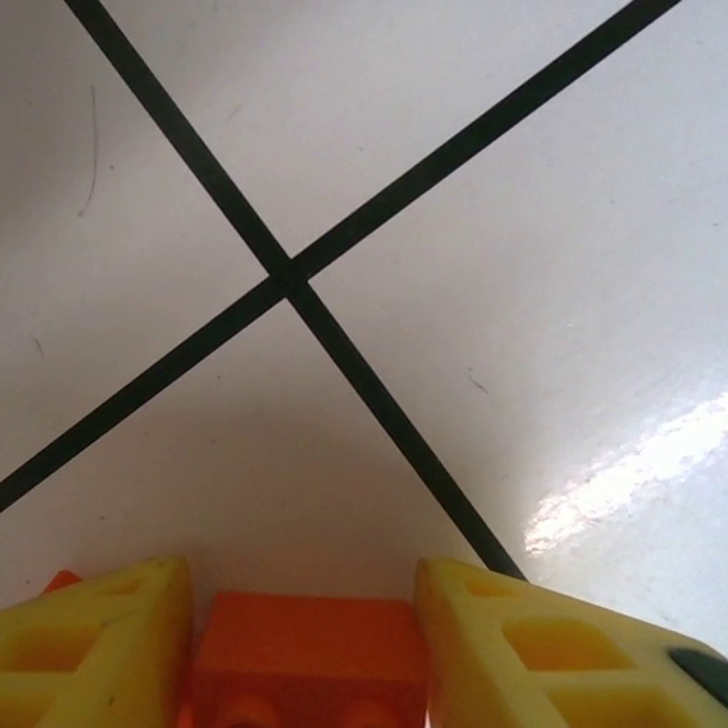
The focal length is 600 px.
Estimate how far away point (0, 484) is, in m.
0.10
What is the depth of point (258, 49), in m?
0.08
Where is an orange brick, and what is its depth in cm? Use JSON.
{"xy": [304, 660], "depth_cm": 8.5}
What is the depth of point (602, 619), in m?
0.07
